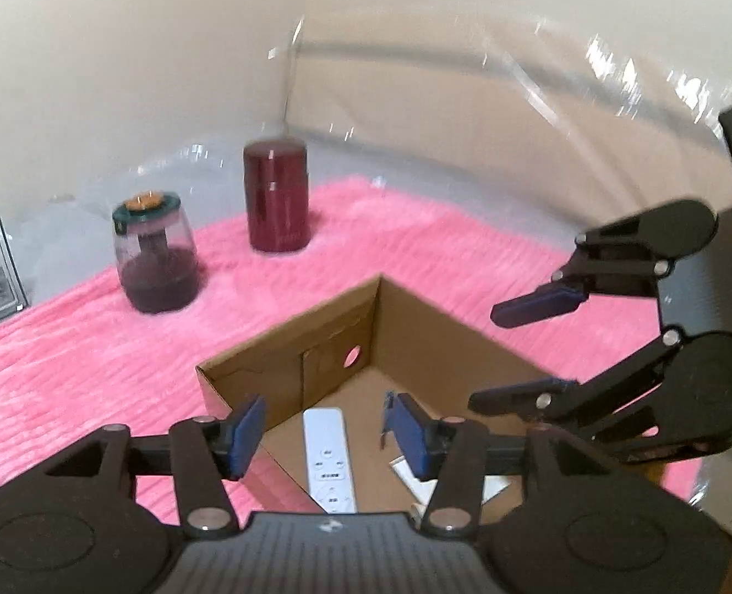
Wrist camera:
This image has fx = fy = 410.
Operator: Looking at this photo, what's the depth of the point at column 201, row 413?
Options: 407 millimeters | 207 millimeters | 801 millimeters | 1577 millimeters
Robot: 407 millimeters
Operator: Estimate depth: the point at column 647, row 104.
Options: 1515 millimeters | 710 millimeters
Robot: 710 millimeters
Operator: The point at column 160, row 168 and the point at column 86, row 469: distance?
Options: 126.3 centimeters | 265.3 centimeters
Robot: 126.3 centimeters
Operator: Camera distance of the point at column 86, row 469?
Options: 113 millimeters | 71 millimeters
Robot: 71 millimeters
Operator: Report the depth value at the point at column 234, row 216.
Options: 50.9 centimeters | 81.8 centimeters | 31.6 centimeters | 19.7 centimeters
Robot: 81.8 centimeters
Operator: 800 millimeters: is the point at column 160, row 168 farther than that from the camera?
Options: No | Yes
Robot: Yes
